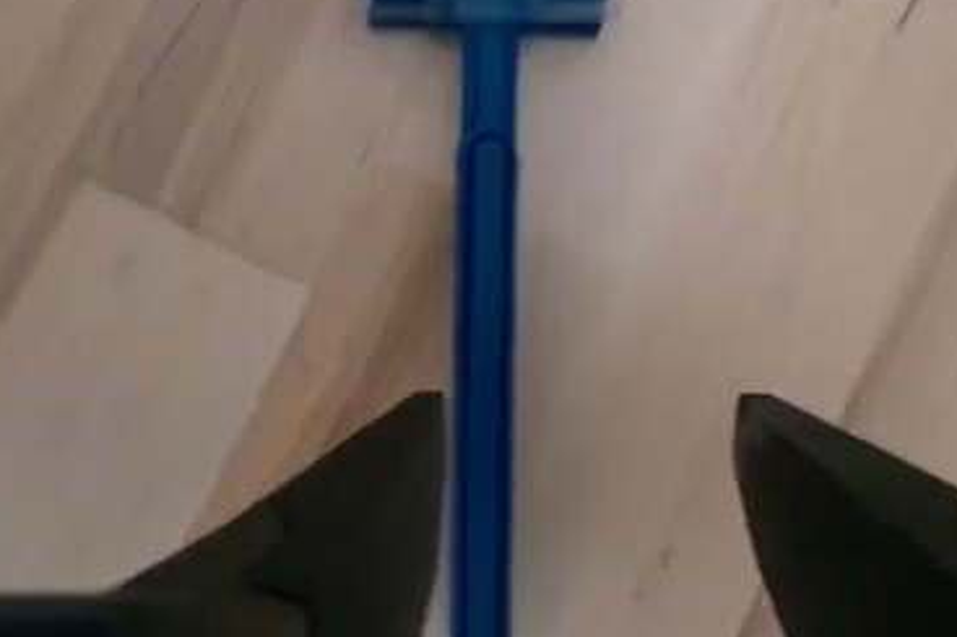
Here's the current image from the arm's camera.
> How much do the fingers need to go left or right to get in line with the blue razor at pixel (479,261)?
Left 0.6 in
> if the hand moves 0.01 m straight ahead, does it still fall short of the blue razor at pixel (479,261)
Yes
